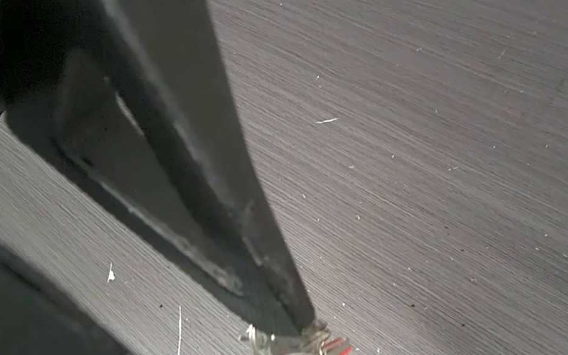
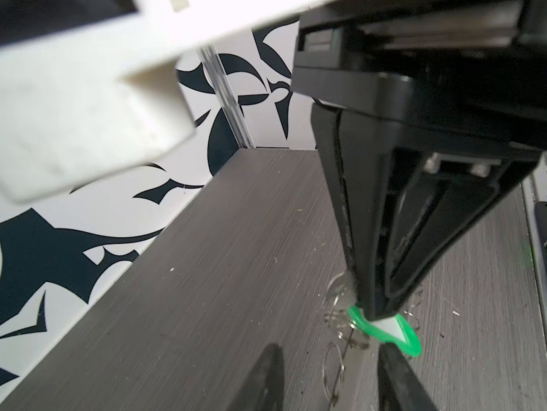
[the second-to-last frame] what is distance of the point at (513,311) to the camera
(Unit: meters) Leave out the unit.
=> 0.347
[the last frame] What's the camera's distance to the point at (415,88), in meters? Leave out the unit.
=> 0.057
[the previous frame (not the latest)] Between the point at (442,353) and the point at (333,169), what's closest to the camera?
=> point at (442,353)
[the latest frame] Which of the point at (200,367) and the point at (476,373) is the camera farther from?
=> point at (200,367)
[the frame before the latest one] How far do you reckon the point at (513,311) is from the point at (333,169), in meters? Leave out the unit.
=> 0.209
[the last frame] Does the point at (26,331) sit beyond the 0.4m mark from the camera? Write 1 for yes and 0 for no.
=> 1
